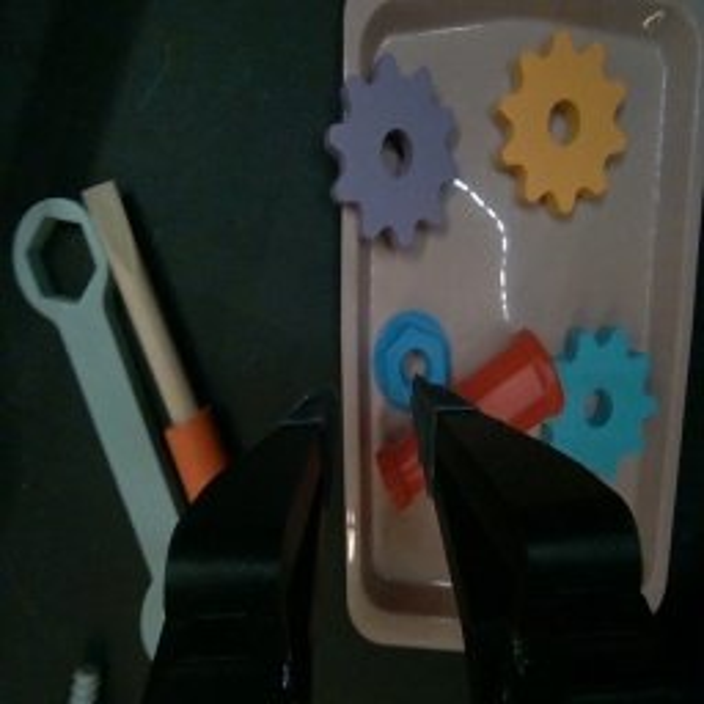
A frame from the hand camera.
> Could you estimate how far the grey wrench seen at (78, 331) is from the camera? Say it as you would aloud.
fifteen centimetres
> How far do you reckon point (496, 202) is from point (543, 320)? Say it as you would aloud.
four centimetres
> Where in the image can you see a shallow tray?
(639, 276)
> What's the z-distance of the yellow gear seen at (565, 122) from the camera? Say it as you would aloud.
sixteen centimetres
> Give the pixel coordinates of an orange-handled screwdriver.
(171, 372)
